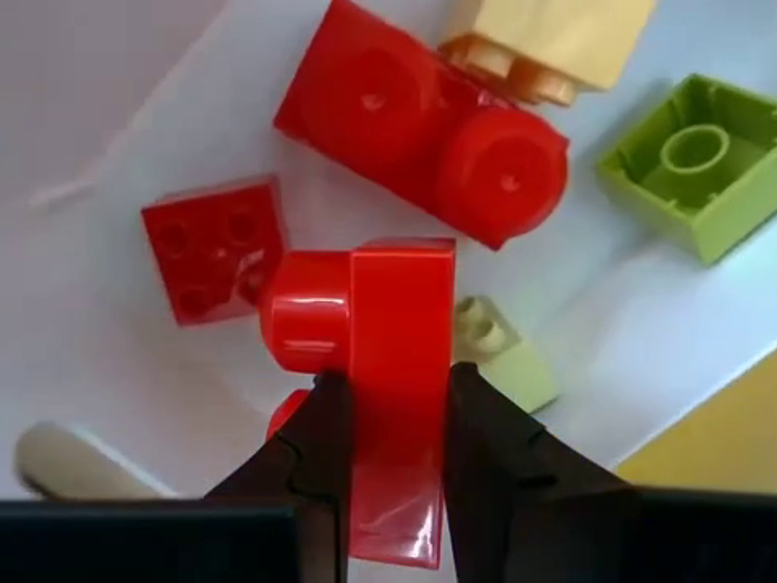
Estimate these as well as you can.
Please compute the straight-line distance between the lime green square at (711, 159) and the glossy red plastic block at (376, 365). 9.6 centimeters
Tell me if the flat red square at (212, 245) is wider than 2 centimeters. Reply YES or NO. YES
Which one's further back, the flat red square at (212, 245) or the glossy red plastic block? The flat red square
